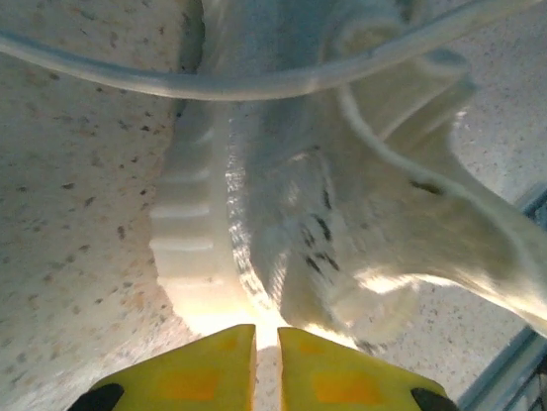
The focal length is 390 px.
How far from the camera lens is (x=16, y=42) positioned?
106 millimetres

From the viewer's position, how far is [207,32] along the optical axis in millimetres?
139

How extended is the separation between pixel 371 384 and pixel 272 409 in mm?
119

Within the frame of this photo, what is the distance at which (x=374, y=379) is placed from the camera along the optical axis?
0.067m

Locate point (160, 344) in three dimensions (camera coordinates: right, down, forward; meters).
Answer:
(-0.041, 0.050, 0.137)

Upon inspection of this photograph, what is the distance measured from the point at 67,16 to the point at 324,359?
11.9cm

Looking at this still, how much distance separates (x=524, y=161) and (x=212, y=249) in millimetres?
291

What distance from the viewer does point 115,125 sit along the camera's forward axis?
123 mm

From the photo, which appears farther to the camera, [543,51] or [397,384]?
[543,51]

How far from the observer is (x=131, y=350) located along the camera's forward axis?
130mm

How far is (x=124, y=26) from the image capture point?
0.123 metres

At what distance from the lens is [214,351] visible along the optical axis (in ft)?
0.248

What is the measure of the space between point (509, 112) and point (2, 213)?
320 mm

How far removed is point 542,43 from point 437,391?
1.166 ft

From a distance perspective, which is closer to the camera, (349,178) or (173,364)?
(173,364)

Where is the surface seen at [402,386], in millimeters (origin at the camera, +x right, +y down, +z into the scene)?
(21, 30, 64)

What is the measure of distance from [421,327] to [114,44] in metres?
0.220

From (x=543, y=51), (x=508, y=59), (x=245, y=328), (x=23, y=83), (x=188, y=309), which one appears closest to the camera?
(x=245, y=328)

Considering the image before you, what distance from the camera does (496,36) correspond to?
0.888ft

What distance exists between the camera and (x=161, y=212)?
0.132 m

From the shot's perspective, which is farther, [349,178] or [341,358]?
[349,178]

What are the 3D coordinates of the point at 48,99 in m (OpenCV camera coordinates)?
(-0.067, -0.031, 0.111)

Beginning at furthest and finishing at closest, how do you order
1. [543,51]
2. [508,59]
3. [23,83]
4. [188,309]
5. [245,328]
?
[543,51], [508,59], [188,309], [23,83], [245,328]
